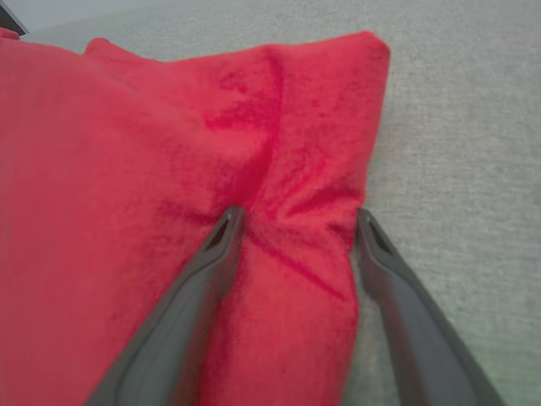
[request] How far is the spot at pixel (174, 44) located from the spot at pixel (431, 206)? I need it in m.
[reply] 0.213 m
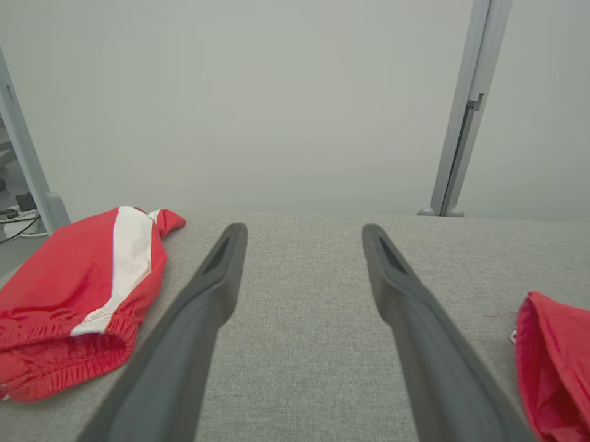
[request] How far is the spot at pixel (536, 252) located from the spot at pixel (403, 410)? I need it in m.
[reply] 0.263 m
